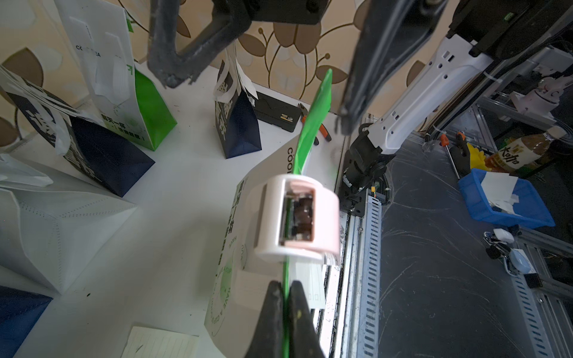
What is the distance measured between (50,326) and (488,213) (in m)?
0.907

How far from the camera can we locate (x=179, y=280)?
1.178ft

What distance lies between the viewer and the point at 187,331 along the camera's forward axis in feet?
1.069

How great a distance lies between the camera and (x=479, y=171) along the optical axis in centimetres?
56.0

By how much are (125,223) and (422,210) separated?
69.4cm

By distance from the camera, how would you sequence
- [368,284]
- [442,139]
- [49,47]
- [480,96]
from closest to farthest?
[368,284]
[49,47]
[480,96]
[442,139]

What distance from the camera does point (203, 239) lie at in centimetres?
40.2

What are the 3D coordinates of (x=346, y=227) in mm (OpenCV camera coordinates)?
(142, 109, 472)

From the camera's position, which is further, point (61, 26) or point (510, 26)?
point (61, 26)

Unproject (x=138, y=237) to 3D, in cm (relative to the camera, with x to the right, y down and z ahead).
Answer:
(-28.2, 10.6, 38.3)

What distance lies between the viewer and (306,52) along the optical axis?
650 mm

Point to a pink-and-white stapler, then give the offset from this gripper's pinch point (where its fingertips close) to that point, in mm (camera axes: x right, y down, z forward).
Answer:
[297, 216], offset (6, -34, -2)

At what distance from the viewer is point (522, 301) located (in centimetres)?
45.2

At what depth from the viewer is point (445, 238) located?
0.502 metres

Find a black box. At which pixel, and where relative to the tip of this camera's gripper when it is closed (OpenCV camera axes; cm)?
(276, 111), offset (-2.8, -23.9, 50.9)

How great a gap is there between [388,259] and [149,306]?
47.4 centimetres

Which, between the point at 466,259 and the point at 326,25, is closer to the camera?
the point at 466,259

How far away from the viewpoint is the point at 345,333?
1.185 feet

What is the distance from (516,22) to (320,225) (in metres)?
0.379
